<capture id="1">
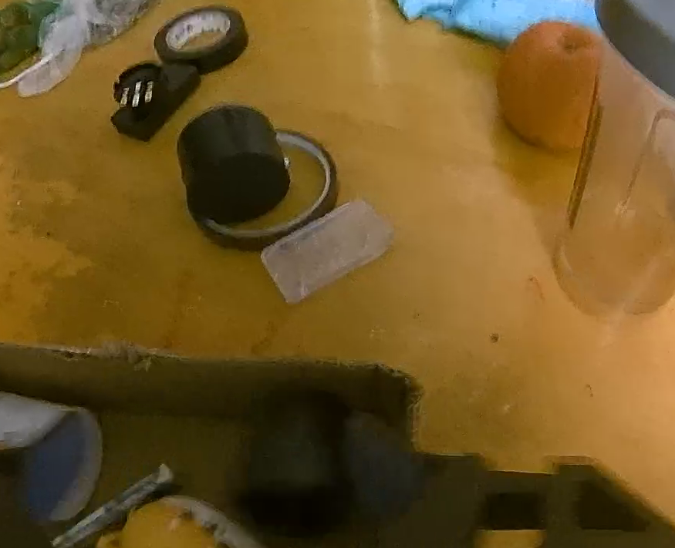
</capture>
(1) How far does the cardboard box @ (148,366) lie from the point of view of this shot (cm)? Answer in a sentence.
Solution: In camera coordinates, the cardboard box @ (148,366) has a depth of 21.4 centimeters.
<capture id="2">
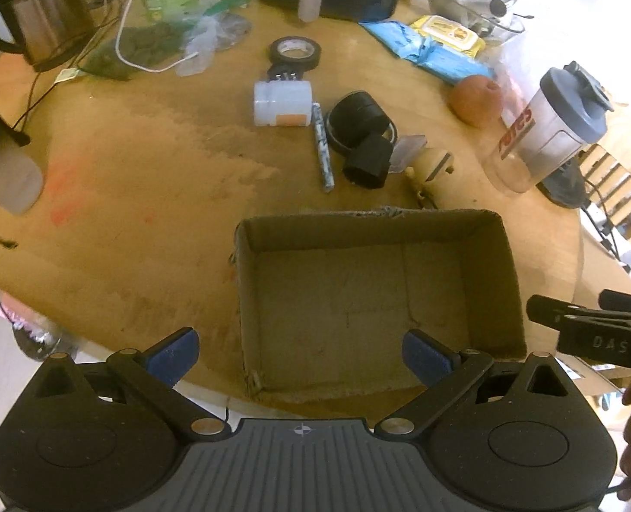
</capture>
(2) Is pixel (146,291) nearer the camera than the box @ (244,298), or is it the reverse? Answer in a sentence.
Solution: Measured from the camera, the closer of pixel (146,291) and the box @ (244,298) is the box @ (244,298).
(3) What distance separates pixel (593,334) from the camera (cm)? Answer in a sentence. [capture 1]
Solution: The distance from the camera to pixel (593,334) is 27.8 centimeters.
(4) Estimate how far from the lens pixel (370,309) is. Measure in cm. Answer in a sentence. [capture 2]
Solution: In camera coordinates, pixel (370,309) has a depth of 29.2 centimeters.
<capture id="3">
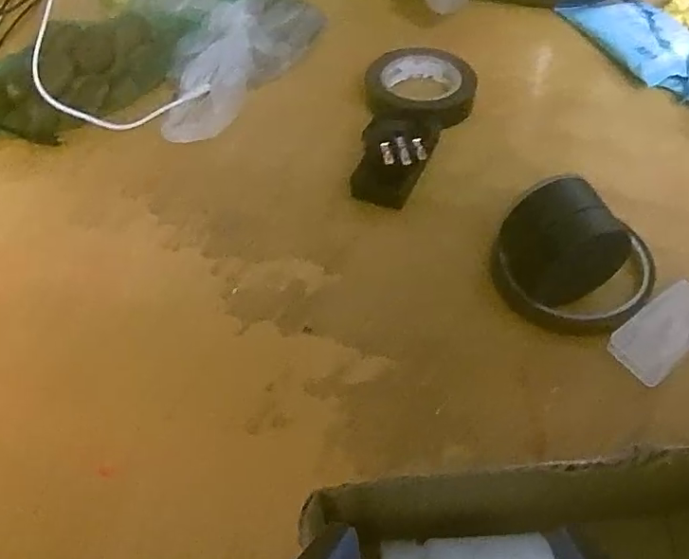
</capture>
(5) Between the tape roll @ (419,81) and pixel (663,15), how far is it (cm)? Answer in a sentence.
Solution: In the real scene, pixel (663,15) and the tape roll @ (419,81) are separated by 21.9 centimeters, point to point.
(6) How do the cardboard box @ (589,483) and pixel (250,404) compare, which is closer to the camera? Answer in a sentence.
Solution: Out of the cardboard box @ (589,483) and pixel (250,404), closest to the camera is the cardboard box @ (589,483).
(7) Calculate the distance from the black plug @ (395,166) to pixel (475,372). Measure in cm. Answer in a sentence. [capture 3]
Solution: Between the black plug @ (395,166) and pixel (475,372), the distance is 12.0 centimeters.
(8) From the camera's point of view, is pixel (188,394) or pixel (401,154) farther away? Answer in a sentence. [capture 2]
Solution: As for pixel (401,154) and pixel (188,394), the farther away is pixel (401,154).
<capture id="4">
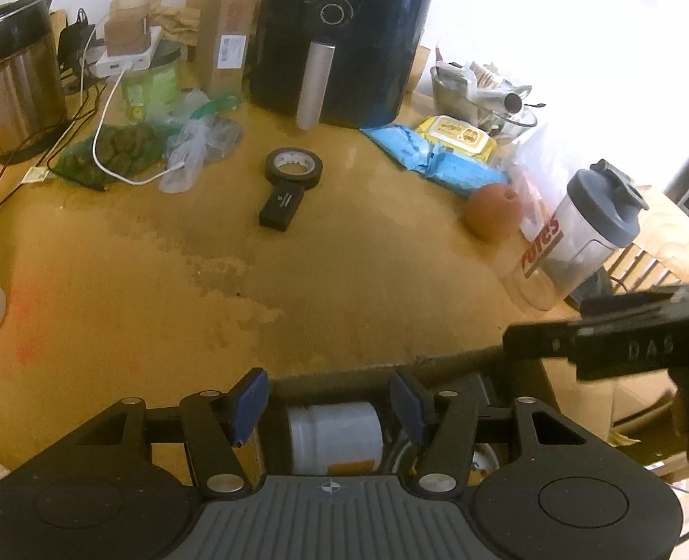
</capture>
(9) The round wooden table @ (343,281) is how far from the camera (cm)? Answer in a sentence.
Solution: As far as I can tell, the round wooden table @ (343,281) is 36.3 centimeters from the camera.
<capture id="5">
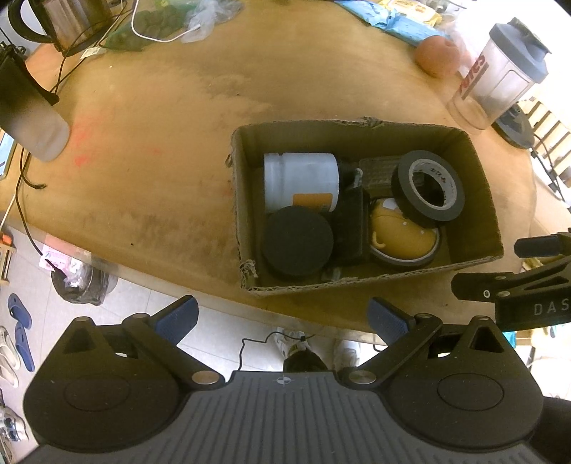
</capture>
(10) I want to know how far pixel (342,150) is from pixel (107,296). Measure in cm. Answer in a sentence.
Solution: The 3D distance between pixel (342,150) and pixel (107,296) comes to 107.9 centimeters.
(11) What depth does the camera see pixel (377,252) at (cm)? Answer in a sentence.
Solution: The distance from the camera to pixel (377,252) comes out to 21.3 centimeters.
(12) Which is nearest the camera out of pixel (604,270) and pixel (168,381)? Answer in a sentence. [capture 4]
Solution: Between pixel (168,381) and pixel (604,270), the nearer to the camera turns out to be pixel (168,381).
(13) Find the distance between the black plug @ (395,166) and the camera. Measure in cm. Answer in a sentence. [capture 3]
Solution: Relative to the camera, the black plug @ (395,166) sits at a depth of 37.8 centimeters.
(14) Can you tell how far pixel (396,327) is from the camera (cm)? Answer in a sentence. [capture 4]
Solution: The scene depth at pixel (396,327) is 34.5 centimeters.
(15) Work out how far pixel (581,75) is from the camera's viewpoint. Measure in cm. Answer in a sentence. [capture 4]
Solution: Pixel (581,75) appears at a camera distance of 56.9 centimeters.
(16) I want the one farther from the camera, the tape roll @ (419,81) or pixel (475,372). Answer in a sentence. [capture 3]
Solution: Ranking the tape roll @ (419,81) and pixel (475,372) by depth, the farther comes out as the tape roll @ (419,81).
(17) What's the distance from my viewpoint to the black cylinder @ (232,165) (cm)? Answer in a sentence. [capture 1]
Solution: As far as I can tell, the black cylinder @ (232,165) is 29.2 centimeters from the camera.
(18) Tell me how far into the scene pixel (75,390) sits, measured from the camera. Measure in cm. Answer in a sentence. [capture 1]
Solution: The distance from the camera to pixel (75,390) is 24.9 centimeters.
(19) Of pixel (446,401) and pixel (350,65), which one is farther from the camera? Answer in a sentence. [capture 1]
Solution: Of pixel (350,65) and pixel (446,401), the more distant from the viewpoint is pixel (350,65).
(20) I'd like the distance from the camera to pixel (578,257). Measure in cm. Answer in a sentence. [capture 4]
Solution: As far as I can tell, pixel (578,257) is 31.0 centimeters from the camera.
